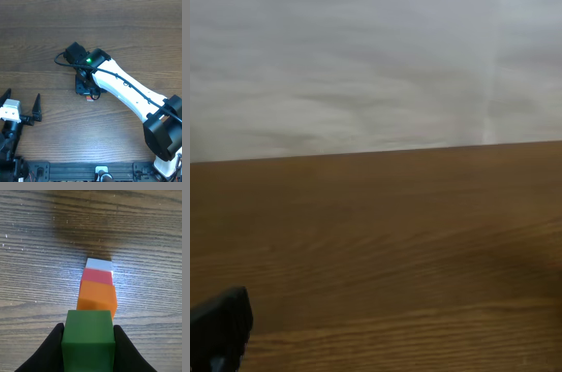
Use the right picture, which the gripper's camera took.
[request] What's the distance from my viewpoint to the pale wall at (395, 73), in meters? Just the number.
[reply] 0.594
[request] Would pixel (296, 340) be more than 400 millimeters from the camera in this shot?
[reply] No
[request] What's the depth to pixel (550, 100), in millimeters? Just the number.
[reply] 635
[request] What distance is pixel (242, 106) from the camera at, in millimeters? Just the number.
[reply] 606
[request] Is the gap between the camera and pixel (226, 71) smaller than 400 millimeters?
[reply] No
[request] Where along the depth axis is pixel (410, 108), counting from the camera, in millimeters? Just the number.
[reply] 627
